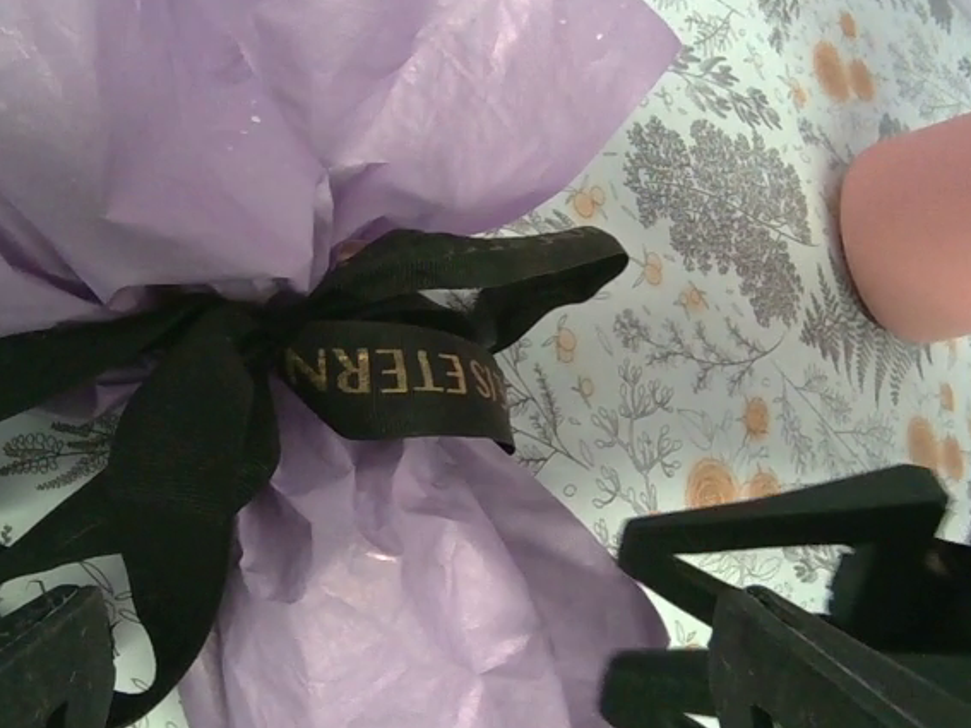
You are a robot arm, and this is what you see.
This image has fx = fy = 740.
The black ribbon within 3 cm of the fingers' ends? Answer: no
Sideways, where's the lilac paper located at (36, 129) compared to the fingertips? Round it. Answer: left: 5 cm
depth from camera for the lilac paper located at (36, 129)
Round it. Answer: ~10 cm
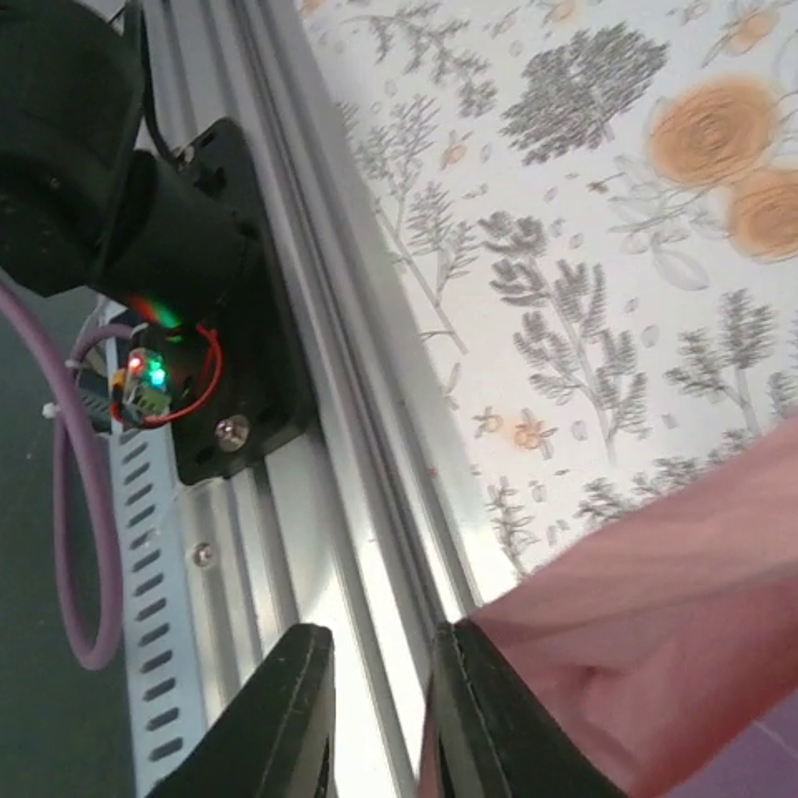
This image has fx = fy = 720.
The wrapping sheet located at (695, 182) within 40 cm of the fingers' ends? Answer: yes
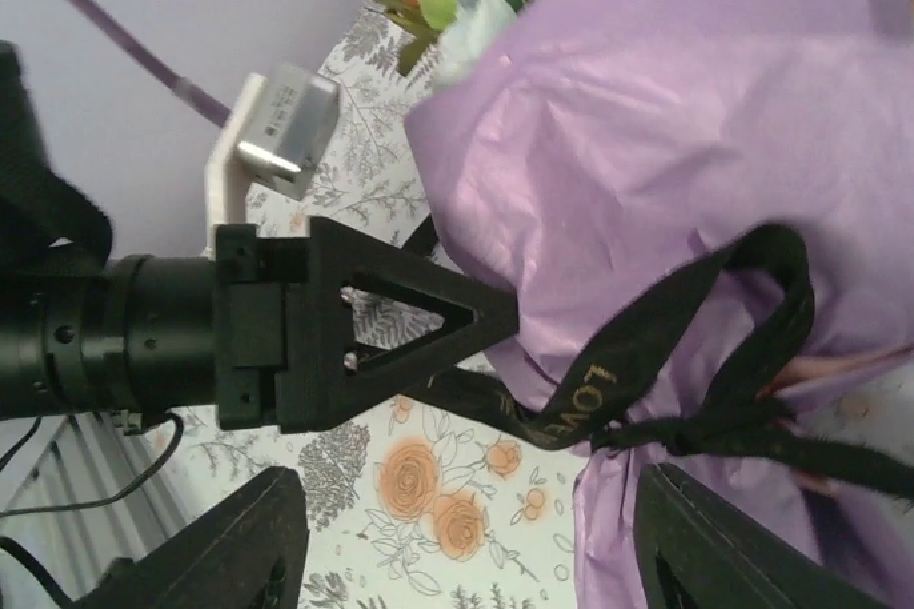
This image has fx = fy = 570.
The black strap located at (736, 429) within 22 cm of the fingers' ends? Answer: yes
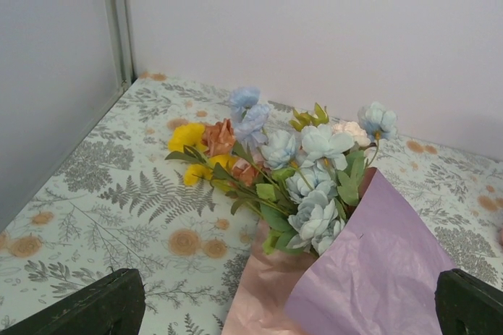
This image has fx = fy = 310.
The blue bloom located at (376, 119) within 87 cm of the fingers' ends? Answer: yes
